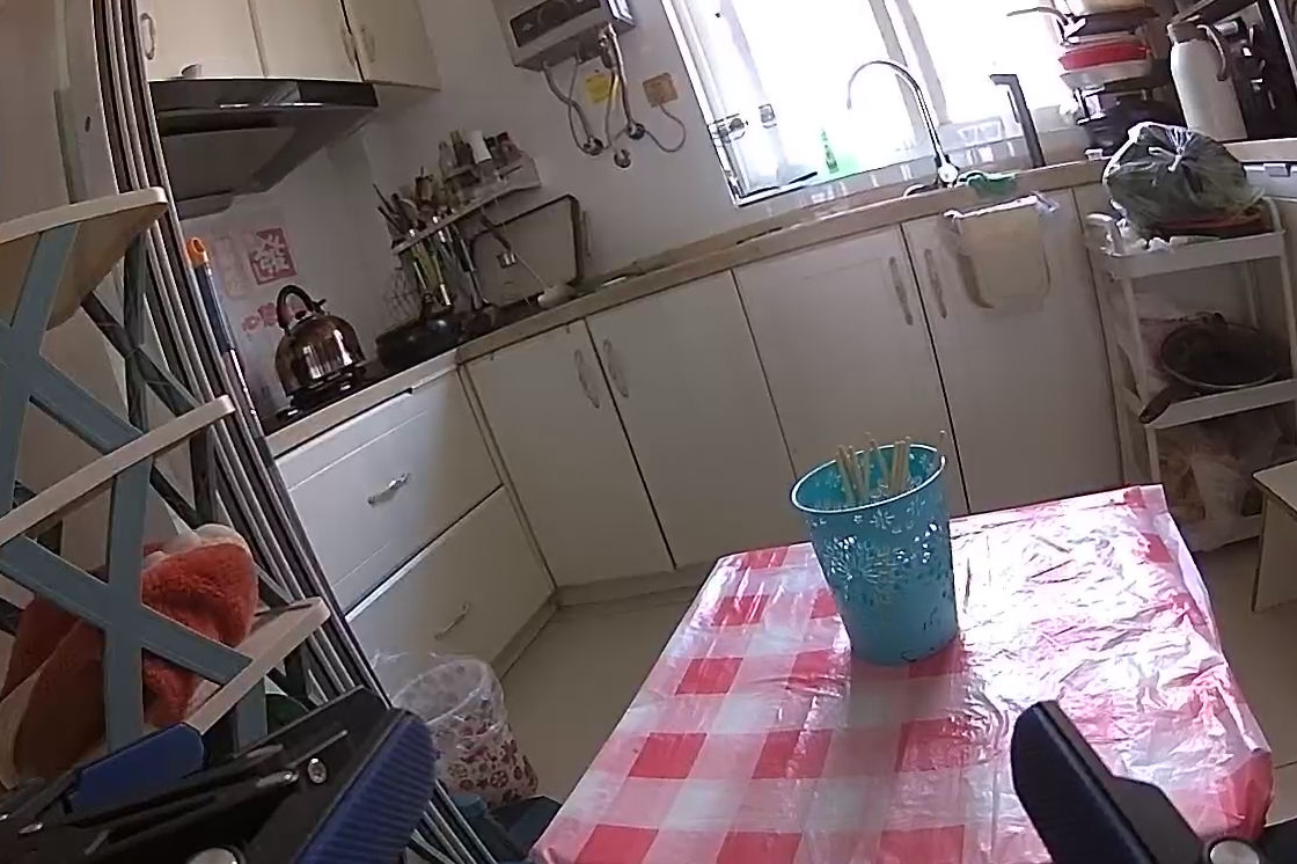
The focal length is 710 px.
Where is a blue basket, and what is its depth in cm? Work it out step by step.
Position in the image: (887, 563)
Opposite edges: (823, 571), (950, 545)
Size in the image = sqrt((950 - 823)**2 + (571 - 545)**2) = 130 px
Physical size ~ 10.8 cm
Distance from the camera = focal length * physical size / size in the image = 710 * 10.8 / 130 = 59.0 cm
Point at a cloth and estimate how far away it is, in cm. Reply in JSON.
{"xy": [797, 841], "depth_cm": 44.2}
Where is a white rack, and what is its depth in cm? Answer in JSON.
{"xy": [1119, 271], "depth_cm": 103.6}
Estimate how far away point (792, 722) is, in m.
0.571
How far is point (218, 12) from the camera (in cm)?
107.0
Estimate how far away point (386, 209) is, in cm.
198.5
